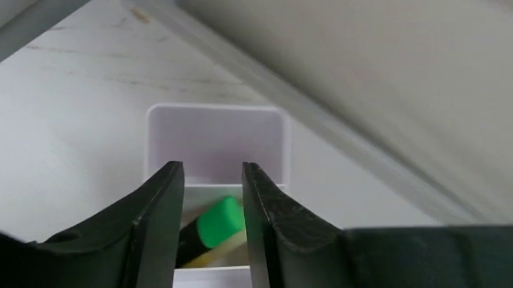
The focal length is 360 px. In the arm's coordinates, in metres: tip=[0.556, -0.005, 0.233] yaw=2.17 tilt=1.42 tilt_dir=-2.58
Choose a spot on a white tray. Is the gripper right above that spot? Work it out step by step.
White tray: at (214, 111)
Spot straight below the gripper: (163, 257)
Error right in the image ≈ 0.015 m
Error up in the image ≈ 0.072 m
Image right, in the arm's axes = (cos(yaw), sin(yaw)) = (cos(2.17), sin(2.17)) = (-0.564, 0.826)
Image up, in the arm's axes = (-sin(yaw), cos(yaw)) = (-0.826, -0.564)
Move = error right · image right + error up · image up = 0.015 · (-0.564, 0.826) + 0.072 · (-0.826, -0.564) = (-0.068, -0.028) m
New position = tip + move = (0.556, -0.005) + (-0.068, -0.028) = (0.488, -0.033) m
Distance to move = √((-0.068)² + (-0.028)²) = 0.074 m
Lined up (within 0.02 m)? 0.074 ≥ 0.02, so no
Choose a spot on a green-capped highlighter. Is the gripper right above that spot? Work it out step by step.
Green-capped highlighter: at (223, 221)
Spot straight below the gripper: (163, 257)
Error right in the image ≈ 0.031 m
Error up in the image ≈ 0.009 m
Image right, in the arm's axes = (cos(yaw), sin(yaw)) = (cos(2.17), sin(2.17)) = (-0.564, 0.826)
Image up, in the arm's axes = (-sin(yaw), cos(yaw)) = (-0.826, -0.564)
Move = error right · image right + error up · image up = 0.031 · (-0.564, 0.826) + 0.009 · (-0.826, -0.564) = (-0.025, 0.021) m
New position = tip + move = (0.556, -0.005) + (-0.025, 0.021) = (0.531, 0.016) m
Distance to move = √((-0.025)² + 0.021²) = 0.033 m
Lined up (within 0.02 m)? 0.033 ≥ 0.02, so no
